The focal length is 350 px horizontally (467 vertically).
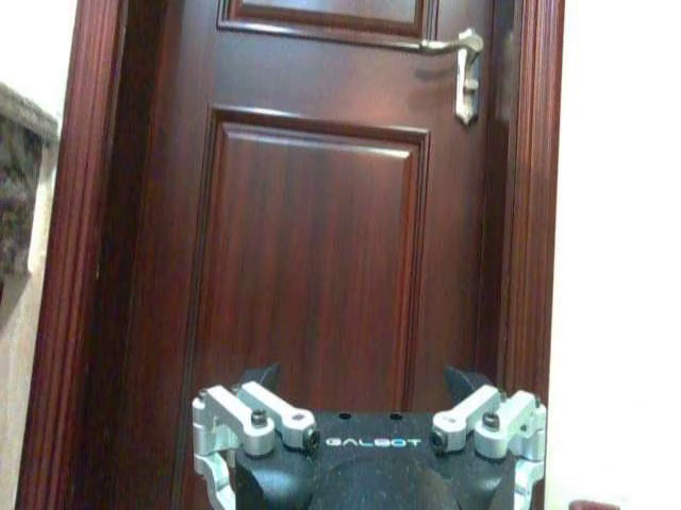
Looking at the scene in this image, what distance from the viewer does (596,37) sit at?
23.37 inches

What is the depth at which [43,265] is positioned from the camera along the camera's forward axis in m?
0.554

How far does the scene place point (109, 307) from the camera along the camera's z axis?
590 mm

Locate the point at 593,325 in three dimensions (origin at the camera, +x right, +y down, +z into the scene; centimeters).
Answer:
(40.3, 8.3, 55.8)

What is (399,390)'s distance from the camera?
2.128ft

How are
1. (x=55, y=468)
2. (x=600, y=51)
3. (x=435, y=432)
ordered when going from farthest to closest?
(x=600, y=51)
(x=55, y=468)
(x=435, y=432)

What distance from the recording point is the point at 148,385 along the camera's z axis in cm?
64.1

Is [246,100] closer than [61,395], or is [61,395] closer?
[61,395]

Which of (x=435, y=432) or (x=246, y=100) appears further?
(x=246, y=100)

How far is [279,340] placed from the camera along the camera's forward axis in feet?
2.146

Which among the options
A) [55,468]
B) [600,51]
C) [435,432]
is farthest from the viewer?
[600,51]

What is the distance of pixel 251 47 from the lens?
692 millimetres

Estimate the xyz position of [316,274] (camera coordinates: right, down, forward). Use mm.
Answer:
(-60, 23, 662)

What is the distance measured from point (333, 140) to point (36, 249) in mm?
525

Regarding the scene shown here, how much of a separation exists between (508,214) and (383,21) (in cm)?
38.5

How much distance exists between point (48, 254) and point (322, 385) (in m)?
0.484

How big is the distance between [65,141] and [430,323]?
67.4cm

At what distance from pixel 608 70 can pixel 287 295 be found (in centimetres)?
64.3

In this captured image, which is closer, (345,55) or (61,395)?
(61,395)

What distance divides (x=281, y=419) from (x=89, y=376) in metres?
0.600

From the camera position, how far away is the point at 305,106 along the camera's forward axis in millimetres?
684

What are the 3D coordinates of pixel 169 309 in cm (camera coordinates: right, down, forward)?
(-34.1, 7.4, 65.2)

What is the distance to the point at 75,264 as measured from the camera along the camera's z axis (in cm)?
54.3
